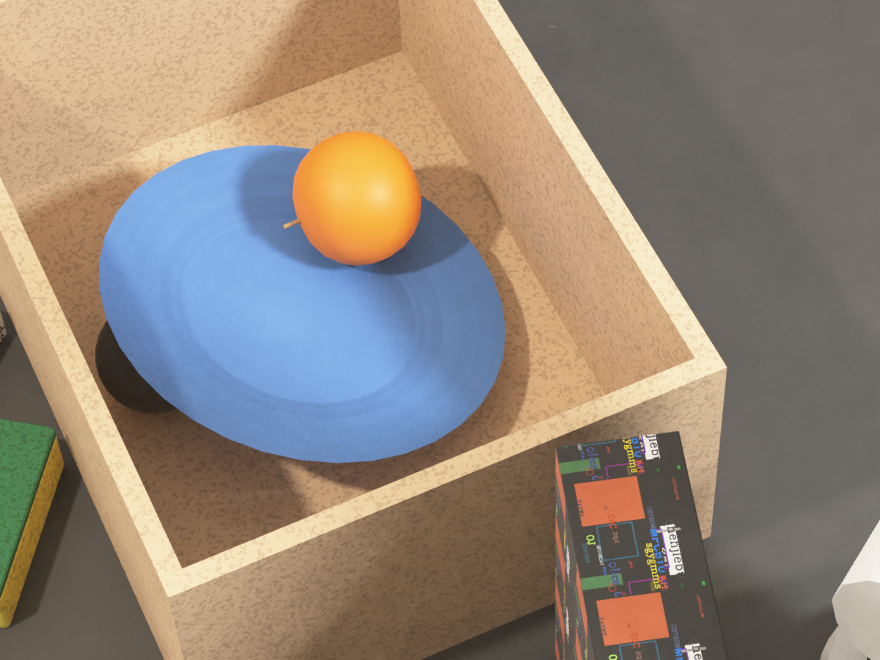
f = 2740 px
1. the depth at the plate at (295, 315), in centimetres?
roughly 154 cm
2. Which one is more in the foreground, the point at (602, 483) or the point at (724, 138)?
the point at (602, 483)
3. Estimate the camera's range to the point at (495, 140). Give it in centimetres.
roughly 158 cm
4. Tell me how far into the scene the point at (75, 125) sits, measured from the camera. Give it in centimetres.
roughly 163 cm
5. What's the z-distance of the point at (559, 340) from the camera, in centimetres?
roughly 158 cm
